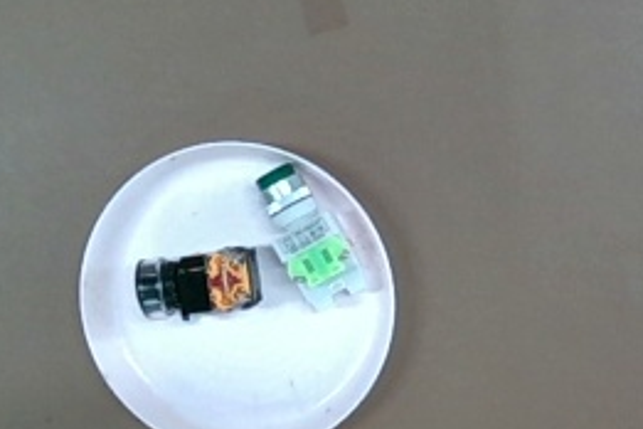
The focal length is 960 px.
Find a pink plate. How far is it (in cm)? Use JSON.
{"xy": [235, 393], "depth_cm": 58.2}
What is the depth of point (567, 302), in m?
0.566
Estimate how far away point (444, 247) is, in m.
0.563
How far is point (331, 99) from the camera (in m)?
0.551
